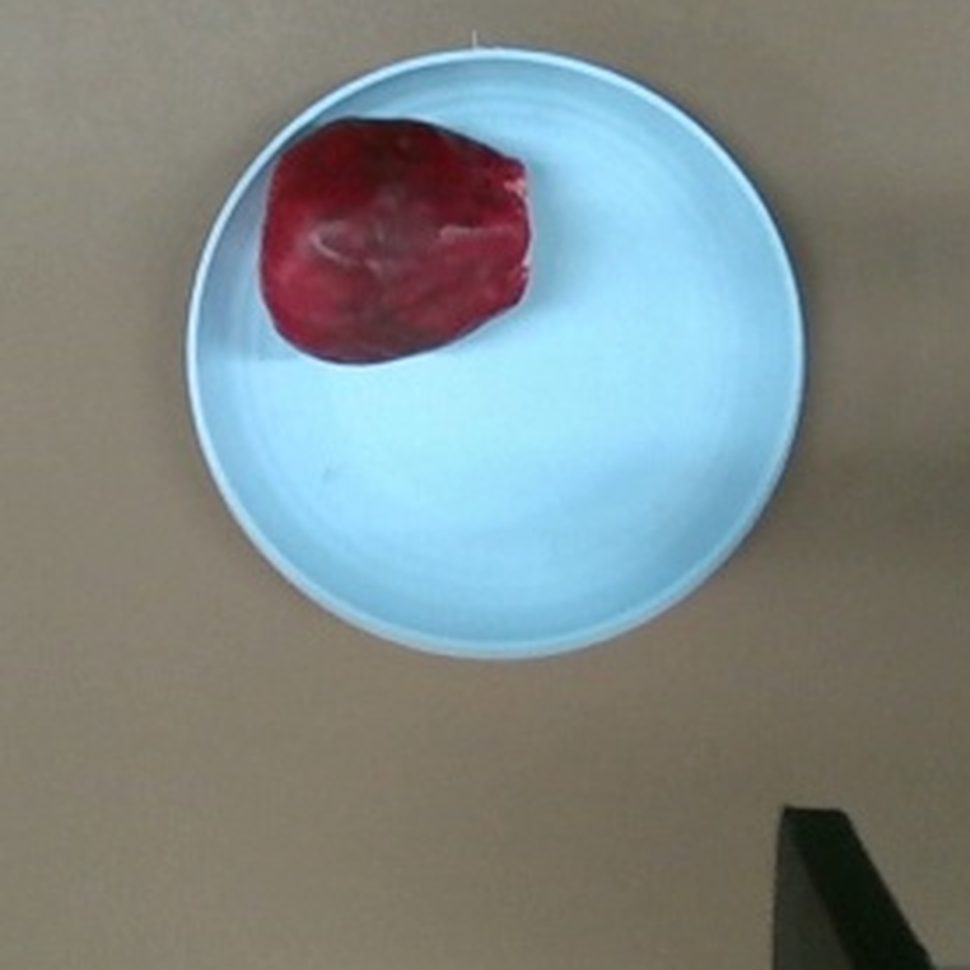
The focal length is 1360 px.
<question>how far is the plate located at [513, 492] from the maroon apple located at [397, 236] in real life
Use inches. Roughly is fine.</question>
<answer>5 inches</answer>
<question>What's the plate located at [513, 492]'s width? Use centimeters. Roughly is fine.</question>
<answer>20 centimeters</answer>
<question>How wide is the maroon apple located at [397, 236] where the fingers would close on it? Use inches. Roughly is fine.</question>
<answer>3 inches</answer>
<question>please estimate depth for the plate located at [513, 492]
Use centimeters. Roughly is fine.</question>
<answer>46 centimeters</answer>
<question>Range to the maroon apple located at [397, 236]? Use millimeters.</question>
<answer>360 millimeters</answer>
